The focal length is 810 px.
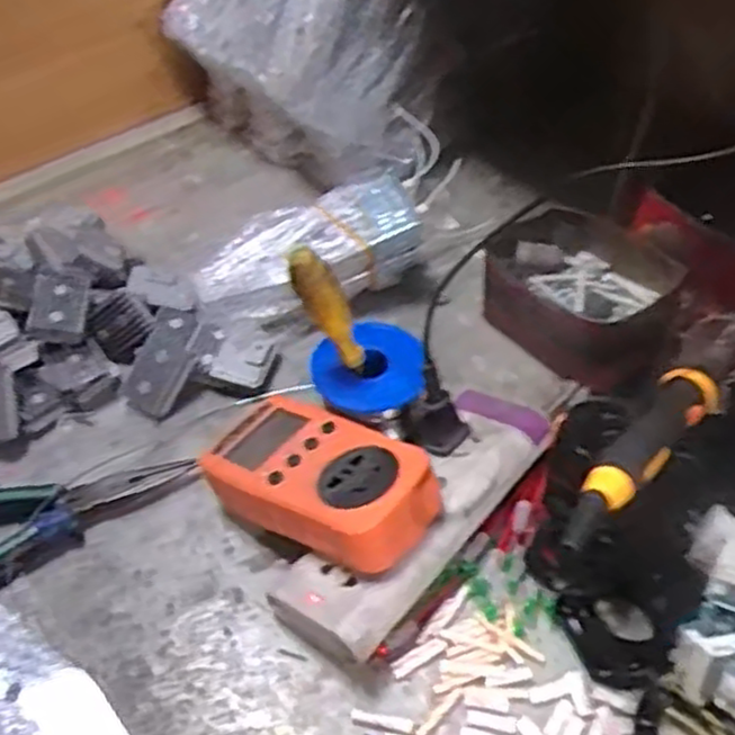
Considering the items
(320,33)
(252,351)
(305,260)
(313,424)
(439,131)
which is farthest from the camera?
(439,131)

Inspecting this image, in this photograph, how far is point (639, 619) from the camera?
41.1 centimetres

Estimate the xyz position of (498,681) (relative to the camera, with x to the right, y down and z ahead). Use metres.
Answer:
(0.062, 0.150, 0.386)

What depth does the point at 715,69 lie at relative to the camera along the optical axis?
495 mm

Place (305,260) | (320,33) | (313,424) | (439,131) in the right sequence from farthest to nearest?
(439,131) → (320,33) → (313,424) → (305,260)

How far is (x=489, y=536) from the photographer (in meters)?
0.431

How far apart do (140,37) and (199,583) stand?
0.474m

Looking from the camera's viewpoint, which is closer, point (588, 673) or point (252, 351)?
point (588, 673)

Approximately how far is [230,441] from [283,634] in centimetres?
10.5

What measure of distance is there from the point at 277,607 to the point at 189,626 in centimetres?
4.6

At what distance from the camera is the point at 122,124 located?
0.748 metres

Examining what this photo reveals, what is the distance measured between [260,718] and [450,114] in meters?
0.483

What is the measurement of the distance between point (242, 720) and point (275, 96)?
436mm

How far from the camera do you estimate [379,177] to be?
55.5 centimetres

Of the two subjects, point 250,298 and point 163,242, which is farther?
point 163,242

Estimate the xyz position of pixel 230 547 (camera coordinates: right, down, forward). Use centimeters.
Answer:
(-7.5, 9.8, 44.2)

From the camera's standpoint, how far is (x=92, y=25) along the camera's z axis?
636mm

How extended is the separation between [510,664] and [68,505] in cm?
24.8

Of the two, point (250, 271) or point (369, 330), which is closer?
point (369, 330)

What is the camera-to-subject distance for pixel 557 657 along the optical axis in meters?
0.394

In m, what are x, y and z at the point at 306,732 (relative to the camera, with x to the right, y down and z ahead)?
(-0.028, 0.169, 0.375)

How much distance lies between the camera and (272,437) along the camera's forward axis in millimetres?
435

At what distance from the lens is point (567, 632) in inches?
15.90
